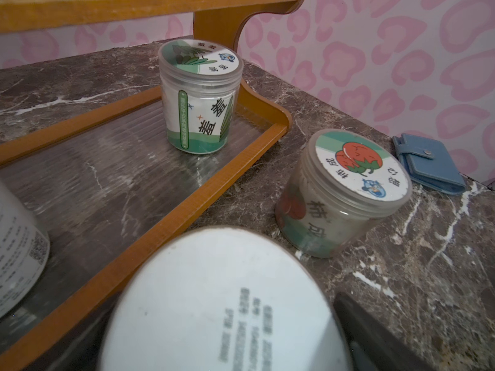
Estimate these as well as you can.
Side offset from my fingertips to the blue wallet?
Just about 0.298 m right.
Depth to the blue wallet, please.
The blue wallet sits about 0.309 m away.
